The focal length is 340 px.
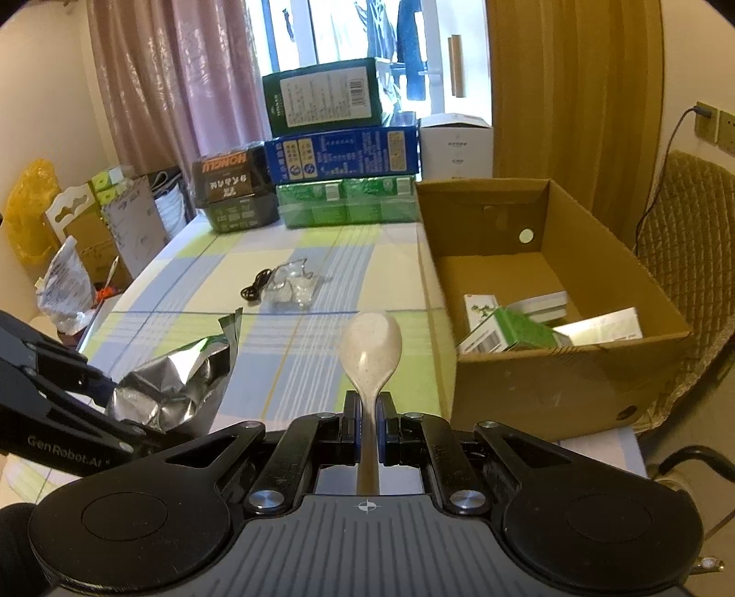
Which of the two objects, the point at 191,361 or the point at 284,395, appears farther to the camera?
the point at 284,395

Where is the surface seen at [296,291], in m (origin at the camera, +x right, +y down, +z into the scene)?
(-0.100, -0.037, 0.489)

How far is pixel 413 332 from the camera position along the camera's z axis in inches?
16.39

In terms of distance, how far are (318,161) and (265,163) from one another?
0.419 feet

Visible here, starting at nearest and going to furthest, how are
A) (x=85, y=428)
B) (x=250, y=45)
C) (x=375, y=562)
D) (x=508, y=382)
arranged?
(x=375, y=562) < (x=85, y=428) < (x=508, y=382) < (x=250, y=45)

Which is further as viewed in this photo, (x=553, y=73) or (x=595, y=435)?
(x=553, y=73)

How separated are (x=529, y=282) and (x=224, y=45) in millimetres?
1626

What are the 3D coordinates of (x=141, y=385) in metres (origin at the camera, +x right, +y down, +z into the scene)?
(-0.128, 0.038, 0.163)

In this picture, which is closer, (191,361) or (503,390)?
(191,361)

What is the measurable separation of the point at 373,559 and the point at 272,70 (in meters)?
1.836

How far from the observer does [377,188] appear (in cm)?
58.8

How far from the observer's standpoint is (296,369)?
0.390m

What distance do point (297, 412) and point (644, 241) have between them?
0.884 metres

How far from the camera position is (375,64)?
17.58 inches

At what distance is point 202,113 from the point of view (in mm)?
1345

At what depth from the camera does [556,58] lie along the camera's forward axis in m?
0.510

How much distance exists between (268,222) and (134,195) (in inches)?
37.53

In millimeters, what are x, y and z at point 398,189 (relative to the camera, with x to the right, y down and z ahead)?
(56, -229, 584)

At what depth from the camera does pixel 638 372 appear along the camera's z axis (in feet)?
0.681

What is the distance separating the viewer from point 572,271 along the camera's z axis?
0.406 meters

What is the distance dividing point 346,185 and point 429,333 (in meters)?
0.334

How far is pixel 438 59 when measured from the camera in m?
1.193

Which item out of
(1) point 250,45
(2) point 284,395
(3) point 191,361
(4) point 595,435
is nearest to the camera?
(3) point 191,361
